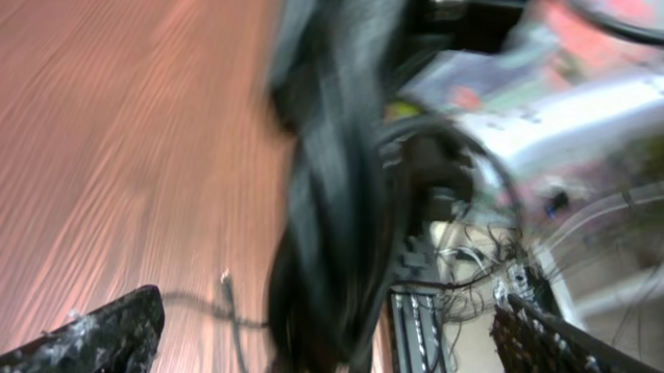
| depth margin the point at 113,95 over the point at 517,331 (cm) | 40.1 |
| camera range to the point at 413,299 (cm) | 39.5 |
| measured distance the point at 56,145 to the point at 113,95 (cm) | 10.7 |
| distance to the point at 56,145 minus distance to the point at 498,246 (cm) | -111.0 |
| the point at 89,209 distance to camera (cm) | 38.5 |
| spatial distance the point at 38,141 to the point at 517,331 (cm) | 53.7 |
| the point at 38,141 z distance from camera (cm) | 41.7 |
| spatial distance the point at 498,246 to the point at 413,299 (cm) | 132.3 |
